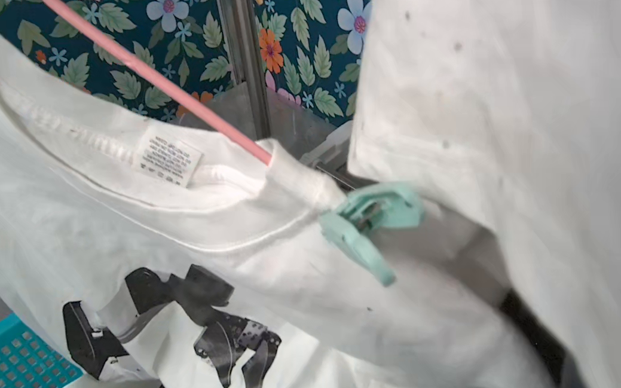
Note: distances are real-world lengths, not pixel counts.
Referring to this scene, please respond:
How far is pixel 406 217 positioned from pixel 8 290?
305 mm

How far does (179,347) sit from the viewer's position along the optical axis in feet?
1.019

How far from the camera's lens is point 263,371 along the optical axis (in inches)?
11.74

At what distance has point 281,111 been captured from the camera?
81.4 centimetres

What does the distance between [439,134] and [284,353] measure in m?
0.218

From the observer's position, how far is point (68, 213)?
0.242m

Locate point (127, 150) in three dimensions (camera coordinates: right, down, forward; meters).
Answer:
(-0.092, -0.020, 0.193)

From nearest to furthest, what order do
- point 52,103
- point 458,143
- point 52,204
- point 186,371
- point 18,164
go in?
1. point 458,143
2. point 52,103
3. point 18,164
4. point 52,204
5. point 186,371

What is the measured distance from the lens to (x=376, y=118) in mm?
140

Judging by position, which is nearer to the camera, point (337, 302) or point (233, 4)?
point (337, 302)

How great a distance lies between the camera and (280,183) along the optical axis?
0.162 meters

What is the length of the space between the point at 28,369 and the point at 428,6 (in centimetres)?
48.6

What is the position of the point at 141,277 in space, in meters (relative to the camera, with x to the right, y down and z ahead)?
(-0.123, 0.056, 0.279)

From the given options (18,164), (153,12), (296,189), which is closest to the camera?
(296,189)

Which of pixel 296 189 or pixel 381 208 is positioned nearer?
pixel 381 208

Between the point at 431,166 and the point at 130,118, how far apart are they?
0.484ft

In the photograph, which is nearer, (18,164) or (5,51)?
(5,51)

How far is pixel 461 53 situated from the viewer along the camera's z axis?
0.356 feet

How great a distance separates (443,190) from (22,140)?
0.633 ft

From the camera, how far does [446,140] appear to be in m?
0.123

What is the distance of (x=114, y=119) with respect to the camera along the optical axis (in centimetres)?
19.5

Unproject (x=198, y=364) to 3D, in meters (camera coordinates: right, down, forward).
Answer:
(-0.090, 0.127, 0.310)

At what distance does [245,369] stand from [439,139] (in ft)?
0.792
